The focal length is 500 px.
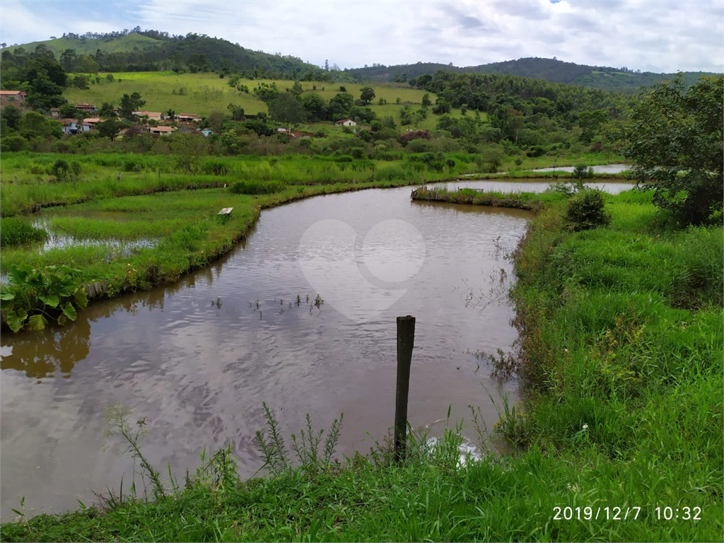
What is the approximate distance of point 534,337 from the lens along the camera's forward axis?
5945mm

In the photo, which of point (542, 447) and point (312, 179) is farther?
point (312, 179)

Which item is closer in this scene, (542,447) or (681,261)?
(542,447)

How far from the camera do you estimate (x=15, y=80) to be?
5122cm

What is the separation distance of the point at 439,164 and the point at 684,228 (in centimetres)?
2219

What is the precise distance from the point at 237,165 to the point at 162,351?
19.4m

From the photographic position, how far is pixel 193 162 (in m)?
24.1

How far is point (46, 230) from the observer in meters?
12.2

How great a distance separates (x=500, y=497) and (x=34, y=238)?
39.0ft

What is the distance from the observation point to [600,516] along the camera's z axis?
258cm

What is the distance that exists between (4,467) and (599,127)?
170 ft

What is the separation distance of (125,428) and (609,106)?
69.6m

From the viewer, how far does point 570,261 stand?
787cm

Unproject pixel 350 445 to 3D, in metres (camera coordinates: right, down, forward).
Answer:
(-0.11, 1.58, 4.50)

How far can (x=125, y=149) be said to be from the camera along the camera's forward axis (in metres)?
30.9

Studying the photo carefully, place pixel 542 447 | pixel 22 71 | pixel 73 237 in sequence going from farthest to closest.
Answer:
pixel 22 71
pixel 73 237
pixel 542 447

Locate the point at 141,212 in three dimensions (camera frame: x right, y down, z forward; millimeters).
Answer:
(-6828, -1824, 15352)

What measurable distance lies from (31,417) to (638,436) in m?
5.41

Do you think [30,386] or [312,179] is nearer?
[30,386]

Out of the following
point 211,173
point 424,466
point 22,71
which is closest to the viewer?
point 424,466

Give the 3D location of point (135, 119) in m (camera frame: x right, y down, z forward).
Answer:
(-21.65, -14.49, 47.47)

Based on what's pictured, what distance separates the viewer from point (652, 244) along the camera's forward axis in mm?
8031

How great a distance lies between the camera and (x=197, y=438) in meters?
4.55
